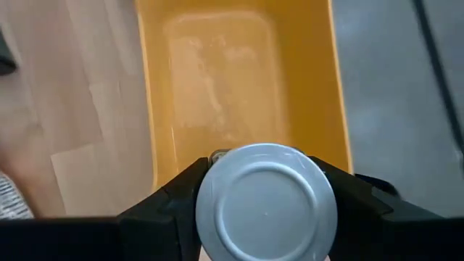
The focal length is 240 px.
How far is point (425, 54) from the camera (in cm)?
82.5
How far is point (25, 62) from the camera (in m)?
0.211
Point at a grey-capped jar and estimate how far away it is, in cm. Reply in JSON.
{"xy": [264, 204], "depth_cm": 7.2}
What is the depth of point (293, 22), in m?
0.210
